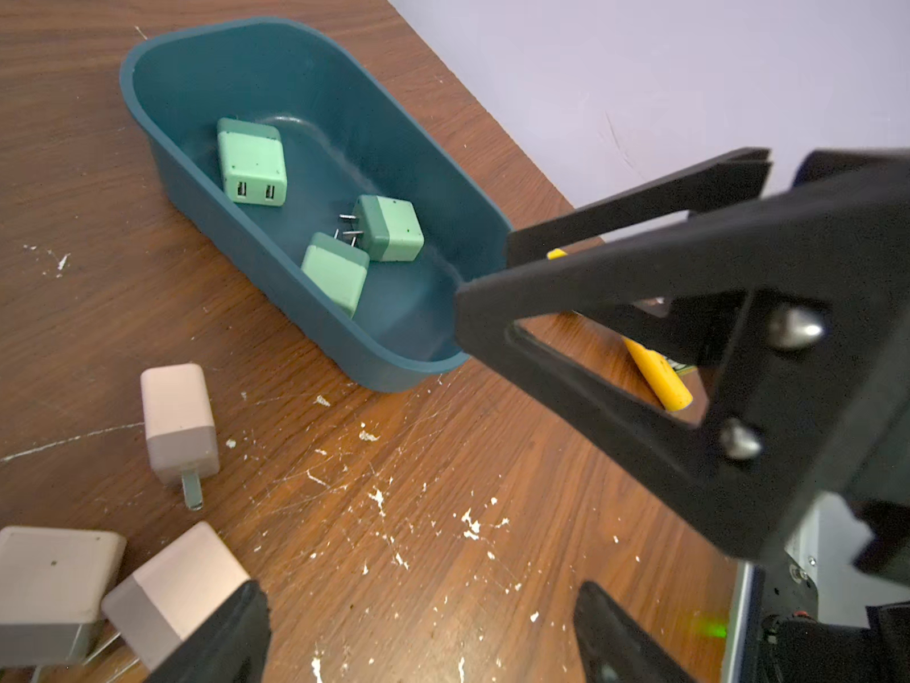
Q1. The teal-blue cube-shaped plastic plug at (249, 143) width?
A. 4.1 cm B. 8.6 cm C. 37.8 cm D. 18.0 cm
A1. A

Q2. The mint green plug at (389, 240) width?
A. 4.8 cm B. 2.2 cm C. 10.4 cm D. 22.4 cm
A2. A

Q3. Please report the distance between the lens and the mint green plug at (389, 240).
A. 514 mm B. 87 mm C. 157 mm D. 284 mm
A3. D

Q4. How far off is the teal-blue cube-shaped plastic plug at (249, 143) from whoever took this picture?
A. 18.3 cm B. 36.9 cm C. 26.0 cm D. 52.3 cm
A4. C

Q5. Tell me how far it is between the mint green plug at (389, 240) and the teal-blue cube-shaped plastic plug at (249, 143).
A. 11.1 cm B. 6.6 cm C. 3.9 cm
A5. A

